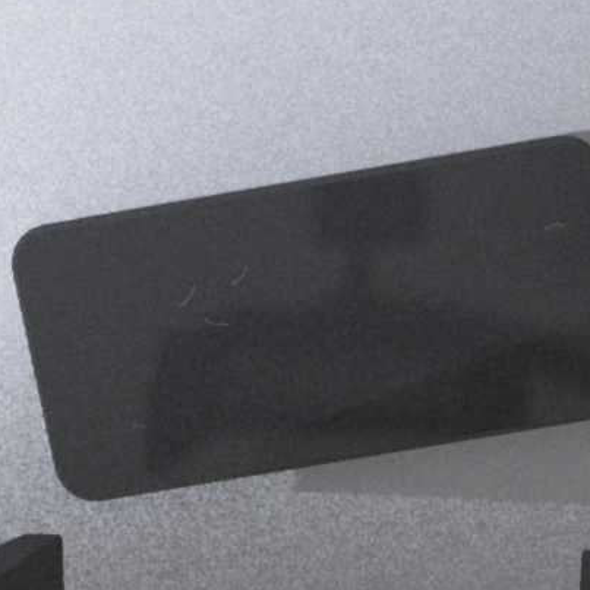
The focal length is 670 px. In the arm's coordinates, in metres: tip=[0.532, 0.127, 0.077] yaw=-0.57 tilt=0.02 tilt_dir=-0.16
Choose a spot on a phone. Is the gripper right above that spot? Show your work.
Phone: at (325, 318)
Spot straight below the gripper: (332, 488)
Error right in the image: about -0.003 m
Error up in the image: about 0.045 m
Image right, in the arm's axes = (cos(yaw), sin(yaw)) = (cos(-0.57), sin(-0.57)) = (0.842, -0.540)
Image up, in the arm's axes = (-sin(yaw), cos(yaw)) = (0.540, 0.842)
Move = error right * image right + error up * image up = -0.003 * (0.842, -0.540) + 0.045 * (0.540, 0.842) = (0.022, 0.040) m
Goal = tip + move = (0.532, 0.127) + (0.022, 0.040) = (0.554, 0.167) m
Distance to move = sqrt(0.022^2 + 0.040^2) = 0.046 m
Lined up (within 0.02 m)? 0.046 >= 0.02, so no
